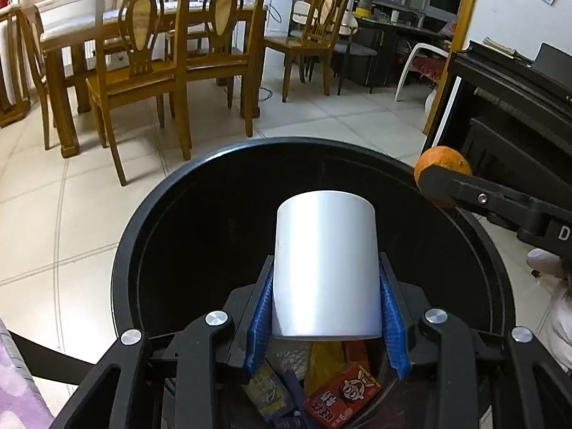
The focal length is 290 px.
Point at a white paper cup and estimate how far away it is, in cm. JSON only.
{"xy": [326, 284], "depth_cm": 9.1}
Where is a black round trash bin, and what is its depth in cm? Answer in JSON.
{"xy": [200, 237], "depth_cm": 22.7}
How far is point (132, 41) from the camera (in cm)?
87.4
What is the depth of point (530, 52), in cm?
119.4
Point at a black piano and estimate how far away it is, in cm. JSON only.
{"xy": [529, 147], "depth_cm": 110.1}
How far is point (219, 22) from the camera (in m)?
1.189
